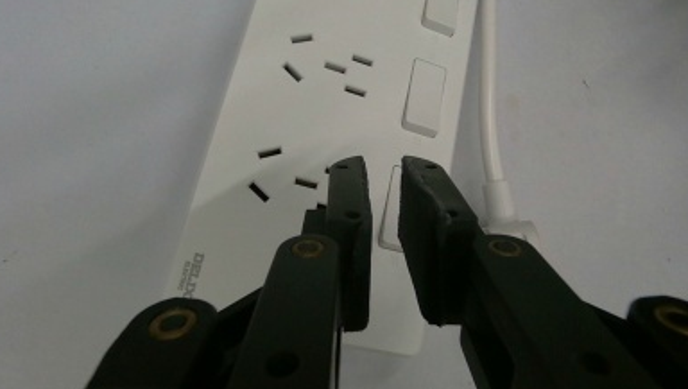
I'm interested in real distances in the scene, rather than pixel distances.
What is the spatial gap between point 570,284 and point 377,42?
5.38 inches

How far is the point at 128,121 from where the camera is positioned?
0.146 m

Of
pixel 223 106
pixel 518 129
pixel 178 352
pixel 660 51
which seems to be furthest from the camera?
pixel 660 51

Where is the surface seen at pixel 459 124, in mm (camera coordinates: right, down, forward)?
(51, -31, 171)

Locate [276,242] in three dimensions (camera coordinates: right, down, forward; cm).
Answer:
(-2.2, 1.6, 12.8)

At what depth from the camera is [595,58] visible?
19.7 cm

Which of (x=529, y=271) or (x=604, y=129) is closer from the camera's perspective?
(x=529, y=271)

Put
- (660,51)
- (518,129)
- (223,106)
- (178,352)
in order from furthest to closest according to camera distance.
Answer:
(660,51) → (518,129) → (223,106) → (178,352)

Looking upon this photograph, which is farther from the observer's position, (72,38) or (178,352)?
(72,38)

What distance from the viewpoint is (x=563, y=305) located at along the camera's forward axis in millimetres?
60

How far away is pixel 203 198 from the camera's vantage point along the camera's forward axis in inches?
4.91

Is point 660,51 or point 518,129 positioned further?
point 660,51

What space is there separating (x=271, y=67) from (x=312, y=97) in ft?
0.058

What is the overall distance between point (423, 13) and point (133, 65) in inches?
4.48

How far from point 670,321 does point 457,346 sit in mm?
111

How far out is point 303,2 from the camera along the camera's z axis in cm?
14.2

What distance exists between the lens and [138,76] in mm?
150

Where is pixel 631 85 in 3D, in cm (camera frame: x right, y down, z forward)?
(15.4, -5.9, 20.1)

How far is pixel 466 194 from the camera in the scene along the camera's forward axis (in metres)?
0.168

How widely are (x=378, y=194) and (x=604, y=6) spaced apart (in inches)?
7.04

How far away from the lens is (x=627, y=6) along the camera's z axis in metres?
0.209

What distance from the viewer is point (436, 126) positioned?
0.144 m

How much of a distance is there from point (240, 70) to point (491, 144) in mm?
99
